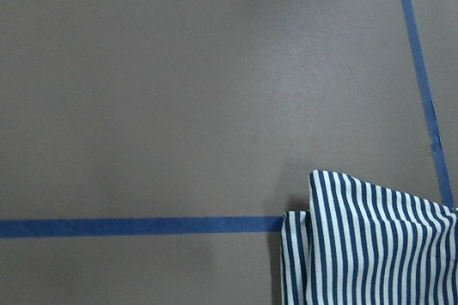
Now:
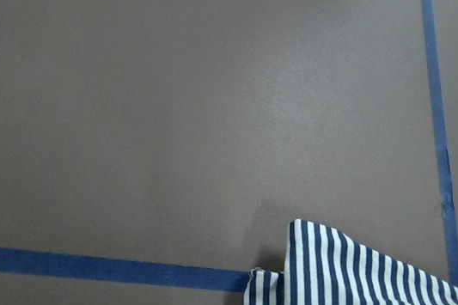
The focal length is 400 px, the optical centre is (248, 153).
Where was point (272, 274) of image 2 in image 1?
[301, 212]
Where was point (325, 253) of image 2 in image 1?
[339, 192]
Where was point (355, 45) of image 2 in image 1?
[343, 23]
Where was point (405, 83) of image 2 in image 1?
[390, 49]
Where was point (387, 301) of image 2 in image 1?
[391, 221]
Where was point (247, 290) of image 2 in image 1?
[283, 227]
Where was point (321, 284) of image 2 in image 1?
[339, 215]
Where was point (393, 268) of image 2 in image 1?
[393, 197]
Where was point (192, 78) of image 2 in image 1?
[215, 71]
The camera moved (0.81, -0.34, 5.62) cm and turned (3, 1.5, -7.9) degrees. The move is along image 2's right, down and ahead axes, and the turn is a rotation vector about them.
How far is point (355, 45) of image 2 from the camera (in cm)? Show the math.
In image 1: (343, 23)
Lens distortion: small
Corrected for the turn = (343, 23) rotated by (-3, -1.5, 7.9) degrees = (346, 60)
Shift in y = 60 - 45 = 15 px
Pixels from centre = 60 - 153 = -93 px
Depth = (focal length * move down - pixels from centre * move ahead) / shift = (400 * (-0.34) - (-93) * 5.62) / 15 = (-136 - (-522.66)) / 15 = 386.66 / 15 = 25.8 cm
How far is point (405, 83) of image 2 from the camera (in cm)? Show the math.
In image 1: (390, 49)
Lens distortion: small
Corrected for the turn = (390, 49) rotated by (-3, -1.5, 7.9) degrees = (388, 91)
Shift in x = 388 - 405 = -17 px
Pixels from centre = 388 - 248 = 140 px
Depth = (focal length * move right - pixels from centre * move ahead) / shift = (400 * 0.81 - 140 * 5.62) / (-17) = (324 - 786.8) / (-17) = -462.8 / (-17) = 27.2 cm
